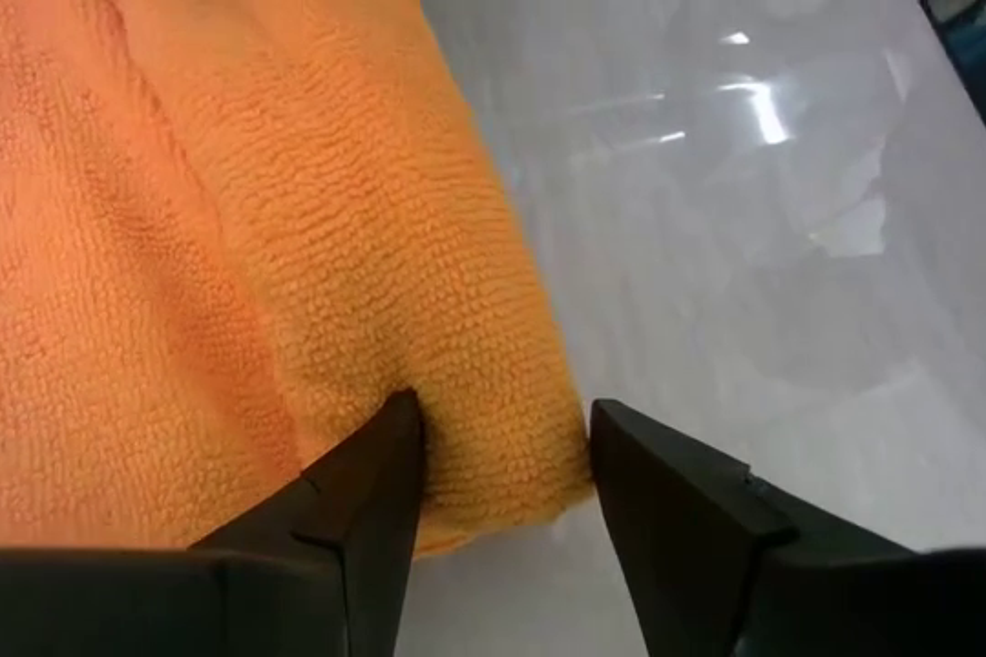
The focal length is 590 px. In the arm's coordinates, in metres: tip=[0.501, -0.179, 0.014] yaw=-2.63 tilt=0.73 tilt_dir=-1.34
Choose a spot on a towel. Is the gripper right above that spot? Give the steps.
Towel: pixel (196, 249)
Spot straight below the gripper: (509, 437)
Error right in the image ~ -0.060 m
Error up in the image ~ 0.036 m
Image right, in the arm's axes = (cos(yaw), sin(yaw)) = (cos(-2.63), sin(-2.63)) = (-0.872, -0.490)
Image up, in the arm's axes = (-sin(yaw), cos(yaw)) = (0.490, -0.872)
Move = error right * image right + error up * image up = -0.060 * (-0.872, -0.490) + 0.036 * (0.490, -0.872) = (0.070, -0.002) m
Target = tip + move = (0.501, -0.179) + (0.070, -0.002) = (0.571, -0.181) m
Length of the move = sqrt(0.070**2 + (-0.002)**2) = 0.070 m
Lined up (within 0.02 m)? 0.070 >= 0.02, so no
